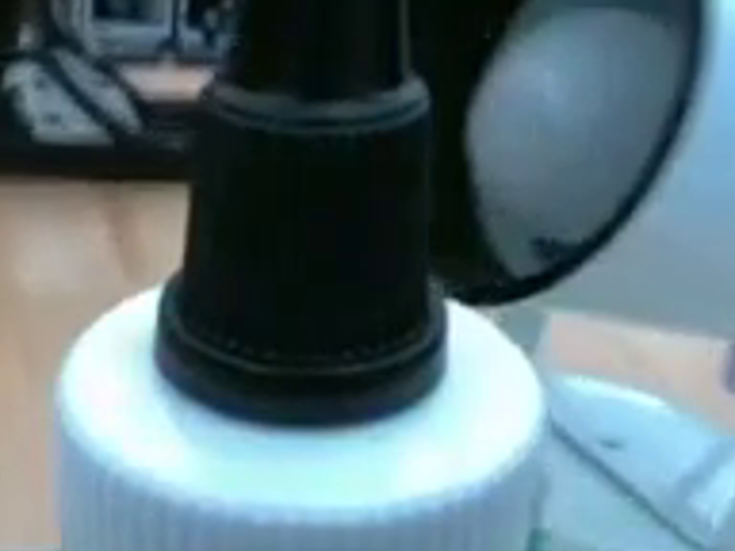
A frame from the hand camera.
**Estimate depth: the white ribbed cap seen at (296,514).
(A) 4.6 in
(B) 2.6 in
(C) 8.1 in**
B

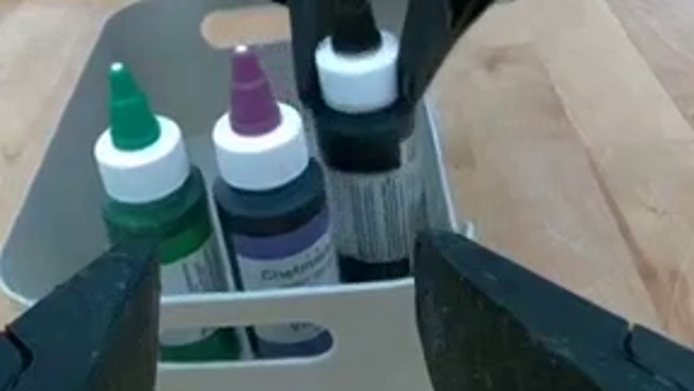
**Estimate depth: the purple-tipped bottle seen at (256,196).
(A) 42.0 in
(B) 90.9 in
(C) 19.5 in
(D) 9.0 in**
D

